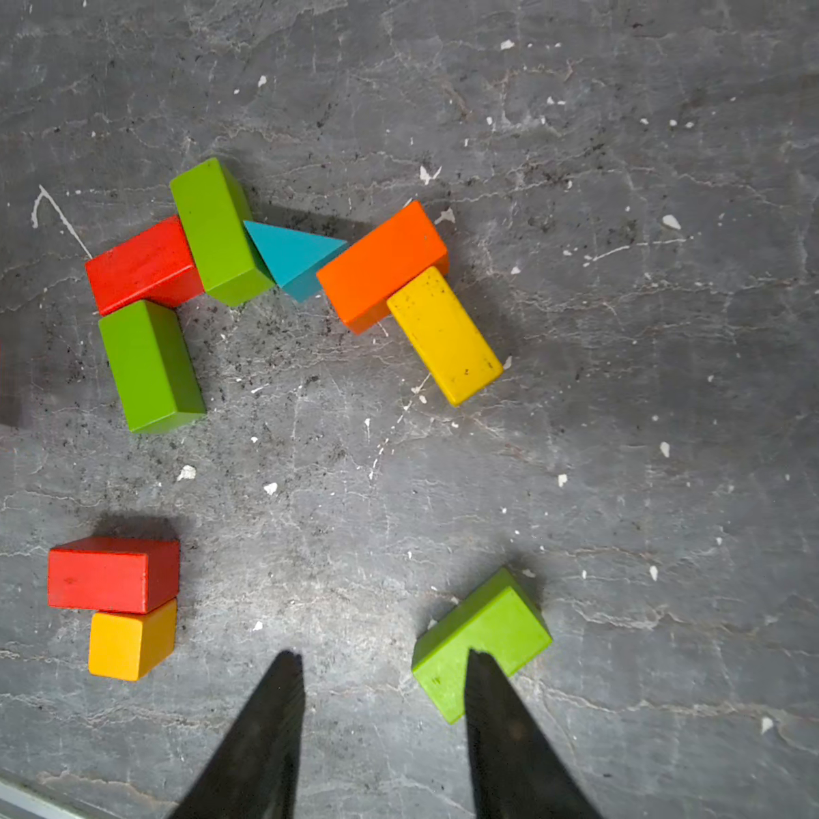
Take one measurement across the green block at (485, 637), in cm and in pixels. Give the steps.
True size ≈ 6.3 cm
Opposite edges: (423, 689), (532, 600)
Apparent size = √((532 − 423)² + (689 − 600)²) = 141 px
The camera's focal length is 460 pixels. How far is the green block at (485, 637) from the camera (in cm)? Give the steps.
Distance from the camera = focal length × true size ÷ apparent size = 460 × 6.3 ÷ 141 = 20.6 cm
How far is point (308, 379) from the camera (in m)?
0.26
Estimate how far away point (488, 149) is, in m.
0.24
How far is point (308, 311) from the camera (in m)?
0.26
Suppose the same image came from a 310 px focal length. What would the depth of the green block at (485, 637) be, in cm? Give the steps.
Distance from the camera = focal length × true size ÷ apparent size = 310 × 6.3 ÷ 141 = 13.9 cm
